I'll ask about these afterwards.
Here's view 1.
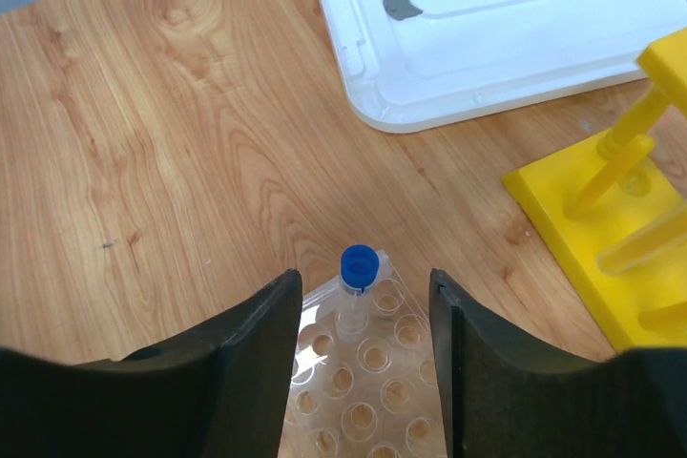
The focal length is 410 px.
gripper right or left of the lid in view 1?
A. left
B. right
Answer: A.
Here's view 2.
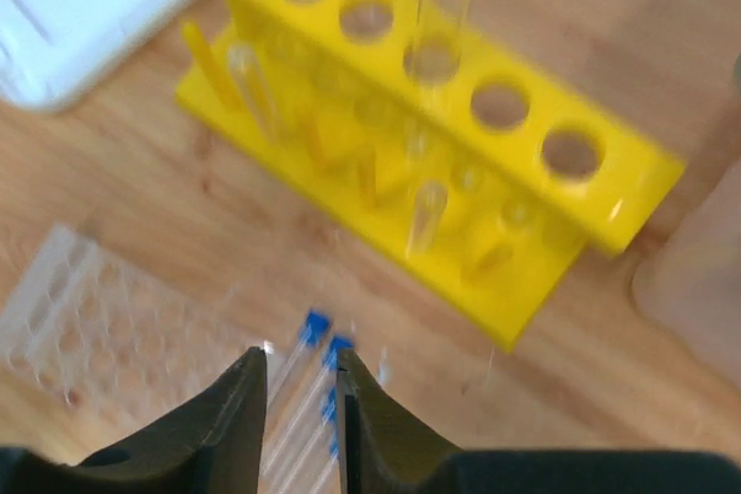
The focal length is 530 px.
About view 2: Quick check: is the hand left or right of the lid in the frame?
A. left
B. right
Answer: B.
